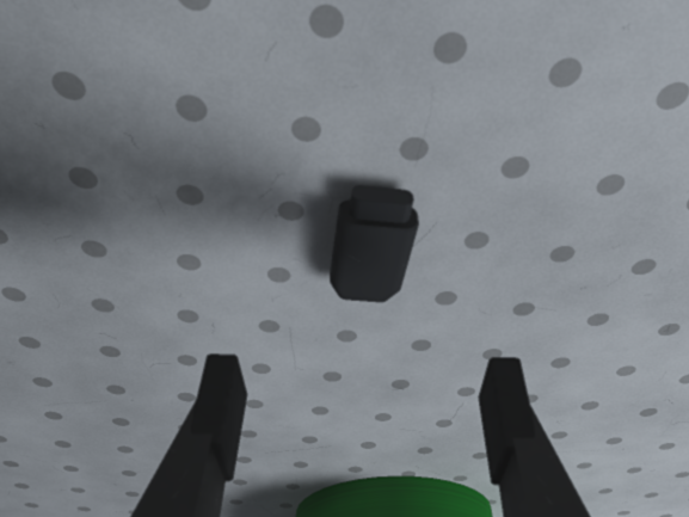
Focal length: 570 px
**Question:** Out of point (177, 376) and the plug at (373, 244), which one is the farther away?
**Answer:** Point (177, 376).

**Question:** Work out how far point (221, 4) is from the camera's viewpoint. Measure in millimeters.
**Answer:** 122mm.

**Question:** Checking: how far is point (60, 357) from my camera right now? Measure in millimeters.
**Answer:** Maybe 221mm.

